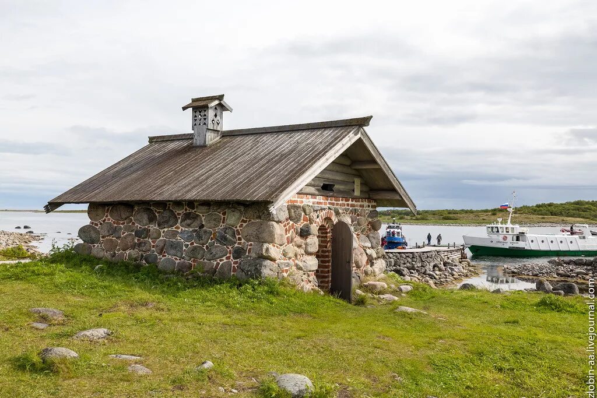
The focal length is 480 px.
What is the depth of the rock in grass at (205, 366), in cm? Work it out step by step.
Endpoints: (196, 367), (213, 366)
Physical size: about 22.2 cm
Size in pixels = sqrt((213 - 196)^2 + (367 - 366)^2) = 17 px
Distance from the camera = focal length * physical size / size in pixels = 480 * 22.2 / 17 = 626.8 cm
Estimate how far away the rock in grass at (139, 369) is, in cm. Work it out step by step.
Endpoints: (128, 366), (151, 372)
Physical size: about 30.6 cm
Size in pixels = sqrt((151 - 128)^2 + (372 - 366)^2) = 24 px
Distance from the camera = focal length * physical size / size in pixels = 480 * 30.6 / 24 = 612.0 cm
